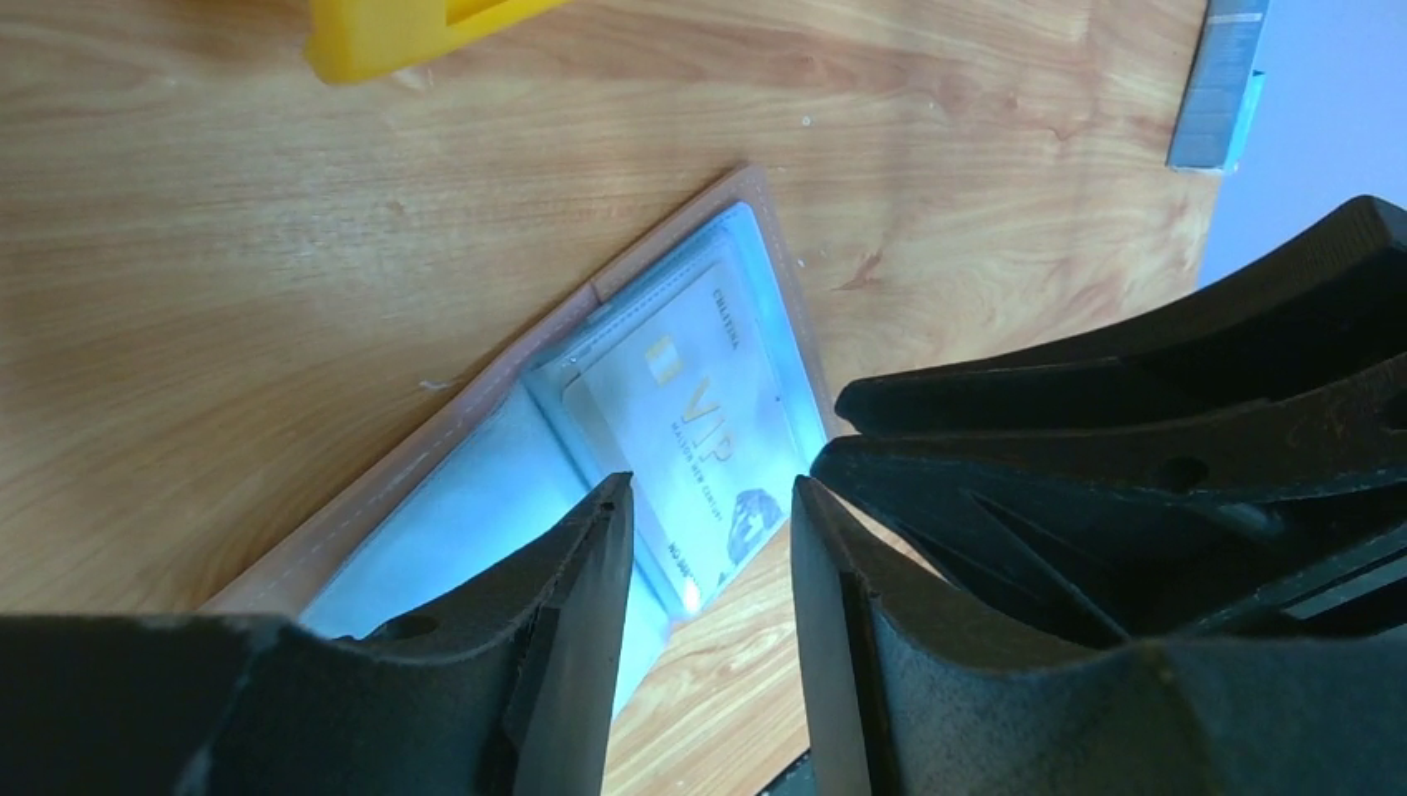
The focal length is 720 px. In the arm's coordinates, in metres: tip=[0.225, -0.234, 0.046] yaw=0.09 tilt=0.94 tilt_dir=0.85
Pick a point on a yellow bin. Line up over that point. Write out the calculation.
Yellow bin: at (349, 42)
Spot straight below the gripper: (617, 450)
Offset right in the image ≈ -0.060 m
Offset up in the image ≈ 0.077 m
Image right, in the arm's axes = (cos(yaw), sin(yaw)) = (cos(0.09), sin(0.09)) = (0.996, 0.090)
Image up, in the arm's axes = (-sin(yaw), cos(yaw)) = (-0.090, 0.996)
Move = offset right × image right + offset up × image up = -0.060 × (0.996, 0.090) + 0.077 × (-0.090, 0.996) = (-0.067, 0.071) m
New position = tip + move = (0.225, -0.234) + (-0.067, 0.071) = (0.158, -0.163) m
Distance to move = √((-0.067)² + 0.071²) = 0.098 m
Lined up before moving (within 0.02 m)? 0.098 ≥ 0.02, so no
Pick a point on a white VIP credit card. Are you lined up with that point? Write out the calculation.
White VIP credit card: at (671, 402)
Spot straight below the gripper: (617, 450)
Offset right in the image ≈ 0.016 m
Offset up in the image ≈ 0.009 m
Image right, in the arm's axes = (cos(yaw), sin(yaw)) = (cos(0.09), sin(0.09)) = (0.996, 0.090)
Image up, in the arm's axes = (-sin(yaw), cos(yaw)) = (-0.090, 0.996)
Move = offset right × image right + offset up × image up = 0.016 × (0.996, 0.090) + 0.009 × (-0.090, 0.996) = (0.015, 0.010) m
New position = tip + move = (0.225, -0.234) + (0.015, 0.010) = (0.240, -0.224) m
Distance to move = √(0.015² + 0.010²) = 0.018 m
Lined up (within 0.02 m)? 0.018 < 0.02, so yes
